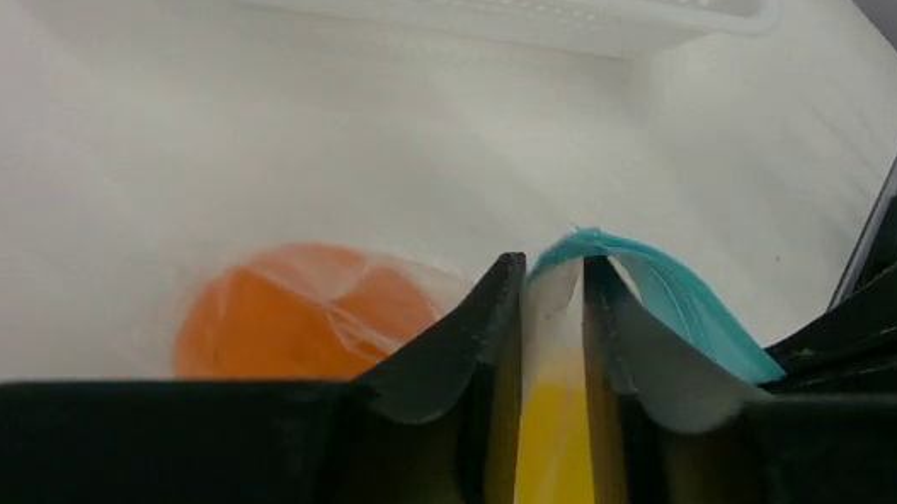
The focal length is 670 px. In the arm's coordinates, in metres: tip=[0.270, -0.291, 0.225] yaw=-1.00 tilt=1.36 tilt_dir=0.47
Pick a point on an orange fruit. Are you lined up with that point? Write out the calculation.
Orange fruit: pixel (310, 310)
Going straight down, the gripper lands at: (362, 399)
Offset right in the picture ≈ -0.031 m
Offset up in the picture ≈ 0.037 m
Picture right, in the arm's axes = (cos(yaw), sin(yaw)) = (cos(-1.00), sin(-1.00)) = (0.540, -0.841)
Picture up, in the arm's axes = (-sin(yaw), cos(yaw)) = (0.841, 0.540)
Move = offset right * picture right + offset up * picture up = -0.031 * (0.540, -0.841) + 0.037 * (0.841, 0.540) = (0.014, 0.046) m
Target = tip + move = (0.270, -0.291) + (0.014, 0.046) = (0.284, -0.245) m
Length of the move = sqrt(0.014^2 + 0.046^2) = 0.048 m
Lined up (within 0.02 m)? 0.048 >= 0.02, so no
